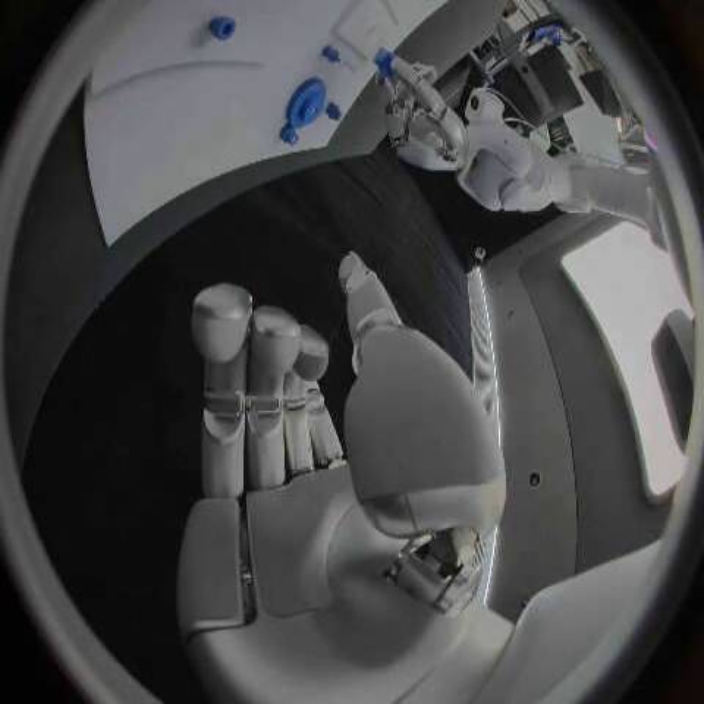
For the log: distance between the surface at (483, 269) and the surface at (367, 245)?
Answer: 2.6 metres
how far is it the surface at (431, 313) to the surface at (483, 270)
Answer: 2.0 metres
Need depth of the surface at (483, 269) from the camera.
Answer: 2.6 metres
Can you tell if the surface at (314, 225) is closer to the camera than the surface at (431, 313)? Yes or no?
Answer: yes
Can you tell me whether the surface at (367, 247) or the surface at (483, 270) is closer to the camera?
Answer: the surface at (367, 247)
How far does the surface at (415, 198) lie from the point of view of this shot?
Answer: 2.1 metres
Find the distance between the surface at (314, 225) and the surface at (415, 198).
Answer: 2.0 metres
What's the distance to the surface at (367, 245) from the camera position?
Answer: 1.1 metres
